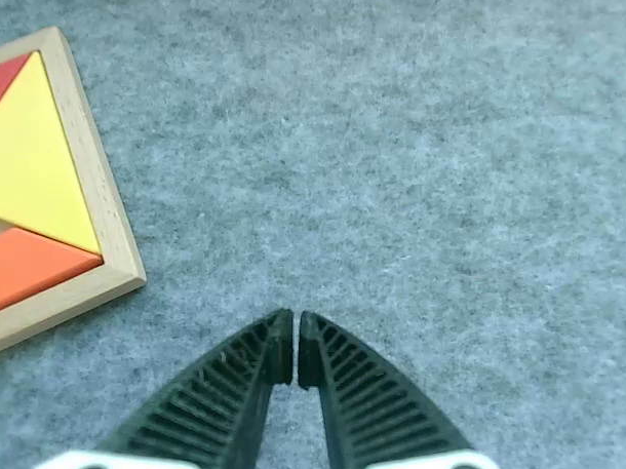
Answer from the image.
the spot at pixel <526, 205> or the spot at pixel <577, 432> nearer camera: spot at pixel <577, 432>
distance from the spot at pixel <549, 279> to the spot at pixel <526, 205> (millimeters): 27
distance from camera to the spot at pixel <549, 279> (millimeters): 152
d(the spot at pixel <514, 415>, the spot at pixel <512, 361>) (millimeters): 16
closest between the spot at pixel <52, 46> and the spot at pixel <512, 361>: spot at pixel <512, 361>
